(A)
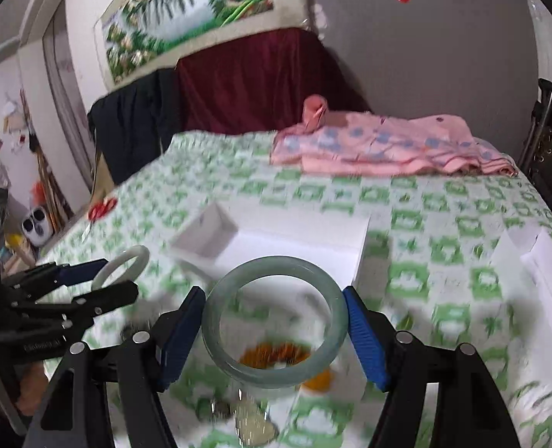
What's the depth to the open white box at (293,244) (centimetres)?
26.4 cm
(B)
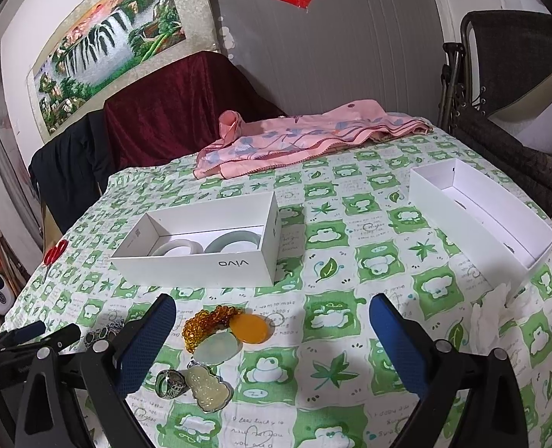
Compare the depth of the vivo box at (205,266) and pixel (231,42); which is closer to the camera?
The vivo box at (205,266)
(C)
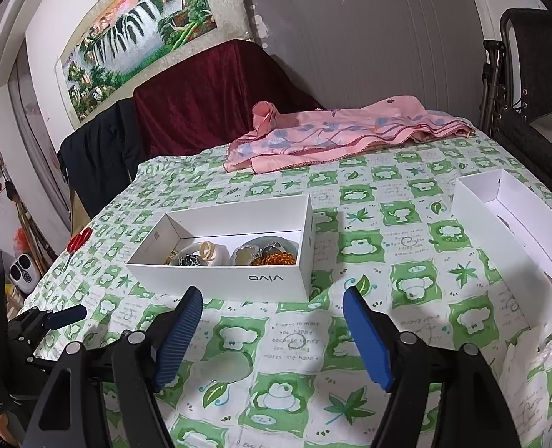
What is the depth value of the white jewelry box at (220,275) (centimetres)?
18.3 cm
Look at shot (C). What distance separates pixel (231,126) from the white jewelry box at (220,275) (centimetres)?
50.6 cm
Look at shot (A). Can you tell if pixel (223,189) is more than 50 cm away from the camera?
No
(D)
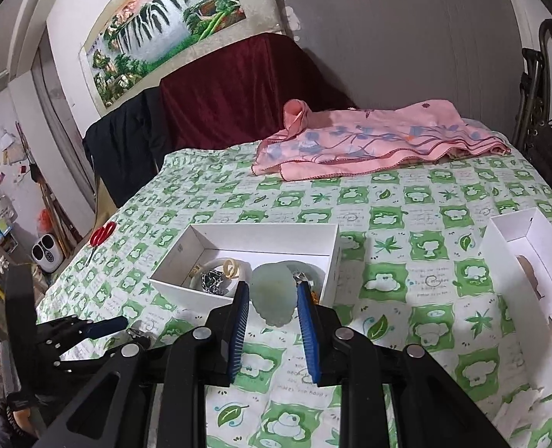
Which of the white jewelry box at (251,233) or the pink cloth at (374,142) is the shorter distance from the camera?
The white jewelry box
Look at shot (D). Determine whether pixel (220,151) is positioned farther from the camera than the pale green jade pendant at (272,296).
Yes
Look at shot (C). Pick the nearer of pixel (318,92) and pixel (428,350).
Pixel (428,350)
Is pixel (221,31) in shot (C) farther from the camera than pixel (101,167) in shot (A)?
No
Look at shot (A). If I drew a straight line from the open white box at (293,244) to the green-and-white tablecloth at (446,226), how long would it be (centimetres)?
19.9 cm
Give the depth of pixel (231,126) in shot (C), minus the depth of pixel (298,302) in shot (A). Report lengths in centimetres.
40.5 cm
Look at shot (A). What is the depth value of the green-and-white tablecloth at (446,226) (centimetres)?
24.2 cm
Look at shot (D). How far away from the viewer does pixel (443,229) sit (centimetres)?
22.2 cm
